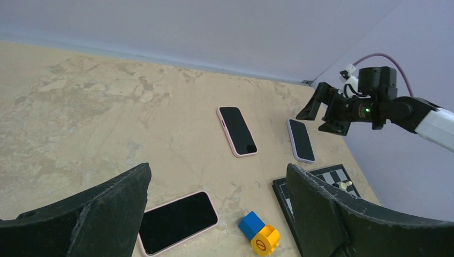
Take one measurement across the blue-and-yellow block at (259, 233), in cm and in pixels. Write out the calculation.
Real size ≈ 5.1 cm
Endpoints: (250, 243), (268, 224)
Size in pixels = sqrt((268 - 250)^2 + (243 - 224)^2) = 26 px
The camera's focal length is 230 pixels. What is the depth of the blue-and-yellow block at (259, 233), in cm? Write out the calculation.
Depth = focal length * real size / size in pixels = 230 * 5.1 / 26 = 45.1 cm
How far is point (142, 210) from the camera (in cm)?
13.2
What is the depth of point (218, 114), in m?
0.618
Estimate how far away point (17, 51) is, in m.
0.451
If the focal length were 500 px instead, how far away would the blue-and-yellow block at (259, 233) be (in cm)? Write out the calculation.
Depth = focal length * real size / size in pixels = 500 * 5.1 / 26 = 98.1 cm
